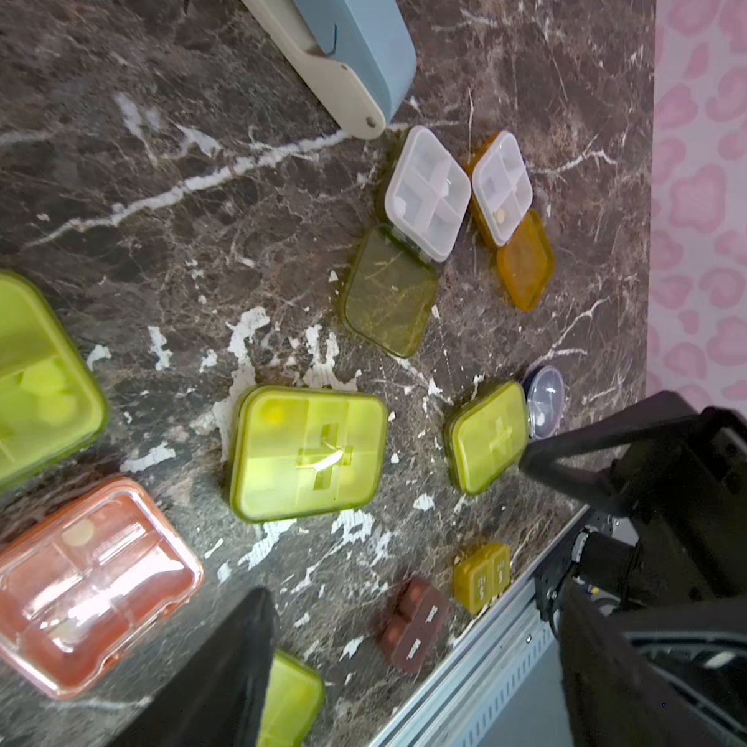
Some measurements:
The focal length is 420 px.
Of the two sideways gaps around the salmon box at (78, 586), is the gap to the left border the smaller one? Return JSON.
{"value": "yes"}

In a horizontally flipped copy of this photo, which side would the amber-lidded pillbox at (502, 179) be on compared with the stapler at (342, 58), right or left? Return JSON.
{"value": "left"}

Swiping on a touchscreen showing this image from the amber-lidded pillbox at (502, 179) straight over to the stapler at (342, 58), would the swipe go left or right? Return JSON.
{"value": "left"}

